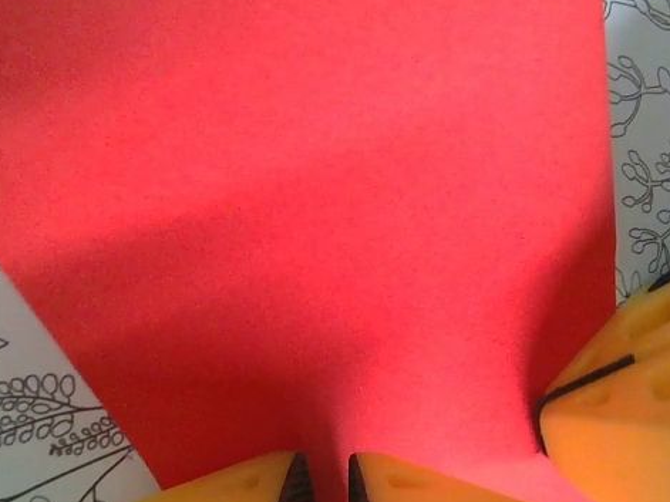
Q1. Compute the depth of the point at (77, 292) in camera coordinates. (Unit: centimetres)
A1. 7.8 cm

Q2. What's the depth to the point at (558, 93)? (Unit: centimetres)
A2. 11.6 cm

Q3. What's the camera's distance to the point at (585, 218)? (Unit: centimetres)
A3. 12.0 cm

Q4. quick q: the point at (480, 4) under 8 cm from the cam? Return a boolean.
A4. false

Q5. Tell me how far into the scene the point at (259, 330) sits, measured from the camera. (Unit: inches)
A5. 3.5 in

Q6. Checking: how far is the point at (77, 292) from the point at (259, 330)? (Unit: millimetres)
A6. 28 mm

